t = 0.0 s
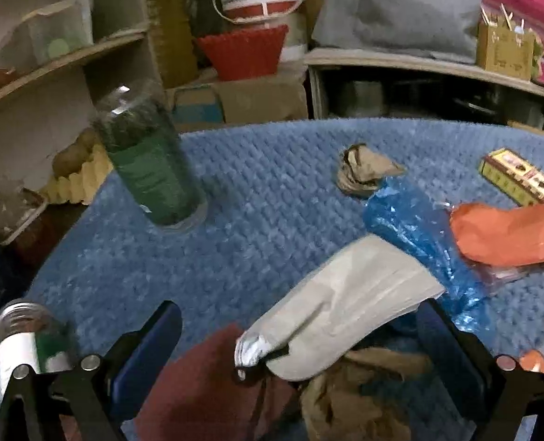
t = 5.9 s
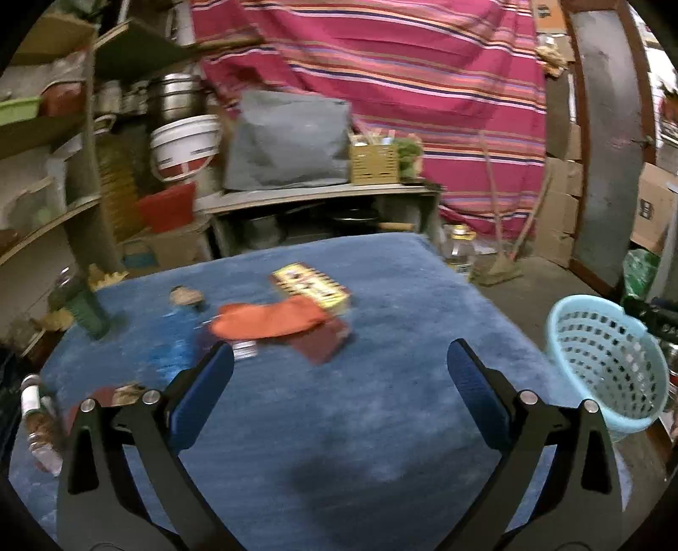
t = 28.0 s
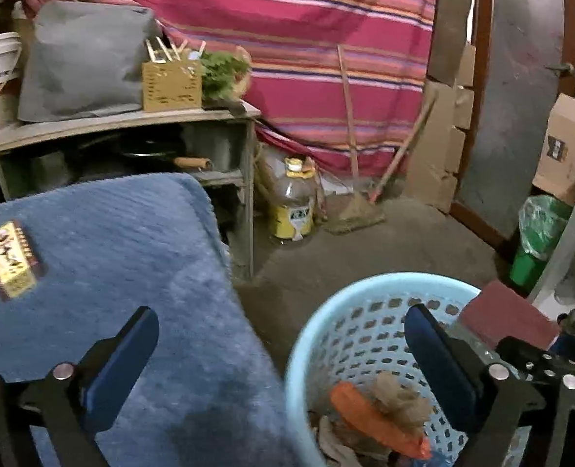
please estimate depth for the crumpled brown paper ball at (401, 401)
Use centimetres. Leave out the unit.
29.3
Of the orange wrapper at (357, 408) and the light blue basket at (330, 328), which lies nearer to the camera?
light blue basket
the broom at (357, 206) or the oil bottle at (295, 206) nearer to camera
oil bottle
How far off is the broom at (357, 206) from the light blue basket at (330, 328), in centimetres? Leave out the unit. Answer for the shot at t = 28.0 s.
116.2
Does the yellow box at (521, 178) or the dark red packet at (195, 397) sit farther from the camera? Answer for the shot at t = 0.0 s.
yellow box
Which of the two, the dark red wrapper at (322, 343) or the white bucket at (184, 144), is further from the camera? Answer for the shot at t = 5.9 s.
white bucket
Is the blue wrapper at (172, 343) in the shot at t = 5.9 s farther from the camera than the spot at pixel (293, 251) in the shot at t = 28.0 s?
no
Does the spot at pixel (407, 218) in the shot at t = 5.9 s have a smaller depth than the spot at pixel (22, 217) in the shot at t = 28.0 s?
no
